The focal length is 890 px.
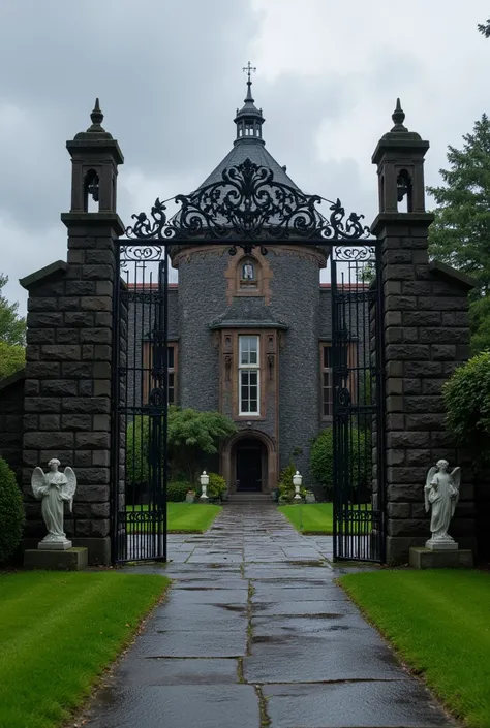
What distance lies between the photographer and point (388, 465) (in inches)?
470

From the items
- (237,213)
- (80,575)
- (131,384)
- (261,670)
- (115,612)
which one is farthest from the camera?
(131,384)

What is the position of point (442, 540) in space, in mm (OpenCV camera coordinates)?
(2525, 2255, 11414)

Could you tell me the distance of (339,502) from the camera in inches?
498

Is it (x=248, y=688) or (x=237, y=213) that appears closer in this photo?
(x=248, y=688)

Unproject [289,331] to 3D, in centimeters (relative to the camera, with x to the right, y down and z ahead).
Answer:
(197, -140, 3919)

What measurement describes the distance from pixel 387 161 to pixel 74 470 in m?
5.98

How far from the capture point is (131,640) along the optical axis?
277 inches

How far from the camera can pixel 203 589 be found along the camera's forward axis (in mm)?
10039

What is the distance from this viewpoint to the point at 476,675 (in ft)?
17.6

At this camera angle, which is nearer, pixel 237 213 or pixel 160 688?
pixel 160 688

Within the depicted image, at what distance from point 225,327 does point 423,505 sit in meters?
26.9

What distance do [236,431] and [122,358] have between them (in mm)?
24766

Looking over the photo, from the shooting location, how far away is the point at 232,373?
38.3 m

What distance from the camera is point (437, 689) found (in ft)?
17.7

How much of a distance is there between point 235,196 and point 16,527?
550cm

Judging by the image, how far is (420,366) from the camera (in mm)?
12016

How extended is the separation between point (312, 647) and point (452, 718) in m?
1.95

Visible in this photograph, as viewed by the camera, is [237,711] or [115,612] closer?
[237,711]

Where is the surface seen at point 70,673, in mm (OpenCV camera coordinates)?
(-1083, 1928, 5562)

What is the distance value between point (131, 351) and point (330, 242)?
956 inches

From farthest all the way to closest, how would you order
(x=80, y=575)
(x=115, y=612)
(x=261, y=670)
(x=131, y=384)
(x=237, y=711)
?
(x=131, y=384) > (x=80, y=575) > (x=115, y=612) > (x=261, y=670) > (x=237, y=711)

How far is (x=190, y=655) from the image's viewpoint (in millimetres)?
6504
